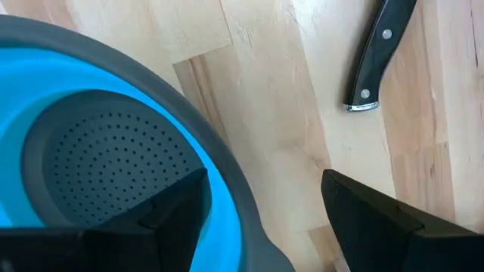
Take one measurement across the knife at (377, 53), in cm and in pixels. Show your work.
True size ≈ 1.9 cm
Opposite edges: (362, 48), (390, 58)
Size in the image = √((390 − 362)² + (58 − 48)²) = 30 px
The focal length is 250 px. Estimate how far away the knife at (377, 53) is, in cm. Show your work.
Distance = focal length × true size ÷ size in the image = 250 × 1.9 ÷ 30 = 15.8 cm
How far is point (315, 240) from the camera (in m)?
0.20
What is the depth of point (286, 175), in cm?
18.6
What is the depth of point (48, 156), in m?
0.18
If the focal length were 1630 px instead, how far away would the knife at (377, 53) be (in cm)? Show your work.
Distance = focal length × true size ÷ size in the image = 1630 × 1.9 ÷ 30 = 103.2 cm
